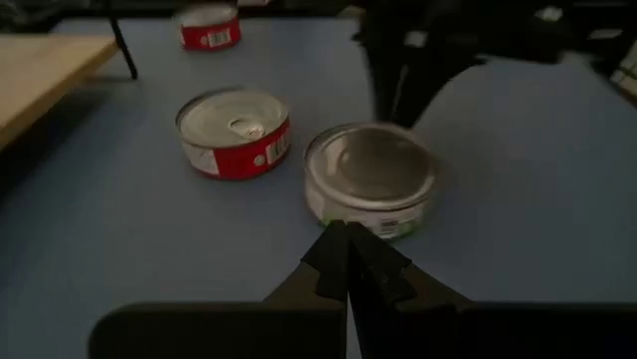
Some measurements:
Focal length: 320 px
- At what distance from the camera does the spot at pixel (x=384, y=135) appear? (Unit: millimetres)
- 228mm
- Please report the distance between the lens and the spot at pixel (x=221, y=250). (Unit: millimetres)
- 200mm
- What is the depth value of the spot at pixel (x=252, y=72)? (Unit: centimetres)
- 38.5cm
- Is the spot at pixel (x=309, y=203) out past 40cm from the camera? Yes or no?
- no
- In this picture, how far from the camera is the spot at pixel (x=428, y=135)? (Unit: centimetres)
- 28.7cm
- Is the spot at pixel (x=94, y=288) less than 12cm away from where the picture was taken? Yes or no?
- no
